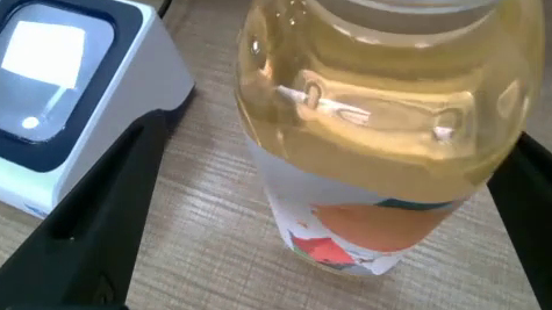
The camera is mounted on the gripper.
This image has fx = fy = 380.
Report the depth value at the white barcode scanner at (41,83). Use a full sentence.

In camera coordinates, the white barcode scanner at (41,83) has a depth of 16.7 centimetres.

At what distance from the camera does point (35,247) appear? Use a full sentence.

Relative to the camera, point (35,247) sits at a depth of 7.2 centimetres.

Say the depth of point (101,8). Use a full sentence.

Judging by eye, point (101,8) is 17.8 centimetres from the camera.

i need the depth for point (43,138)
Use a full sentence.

The z-distance from the camera to point (43,138) is 15.5 centimetres.

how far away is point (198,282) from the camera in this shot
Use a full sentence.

In this image, the depth of point (198,282) is roughly 18.5 centimetres.

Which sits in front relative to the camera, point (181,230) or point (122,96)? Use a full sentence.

Of point (181,230) and point (122,96), the shallower in depth is point (122,96).

